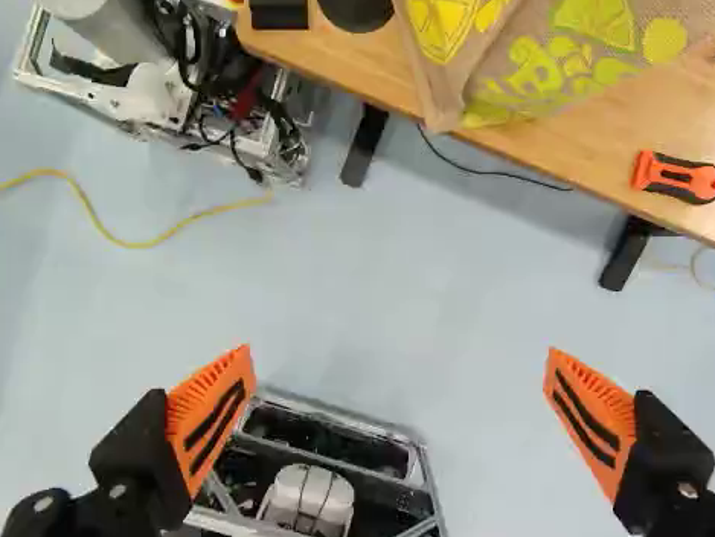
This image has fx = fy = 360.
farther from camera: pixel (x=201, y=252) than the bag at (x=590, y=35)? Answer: Yes
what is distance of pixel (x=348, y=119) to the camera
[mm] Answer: About 1120 millimetres
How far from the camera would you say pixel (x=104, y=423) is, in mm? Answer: About 1185 millimetres
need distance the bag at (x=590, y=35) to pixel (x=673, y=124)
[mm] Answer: About 314 millimetres
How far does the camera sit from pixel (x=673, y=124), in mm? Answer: About 404 millimetres
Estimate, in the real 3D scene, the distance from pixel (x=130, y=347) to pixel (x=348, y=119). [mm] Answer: About 949 millimetres
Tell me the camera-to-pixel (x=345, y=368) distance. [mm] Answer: About 1146 millimetres
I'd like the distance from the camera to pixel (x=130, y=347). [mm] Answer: About 1170 millimetres
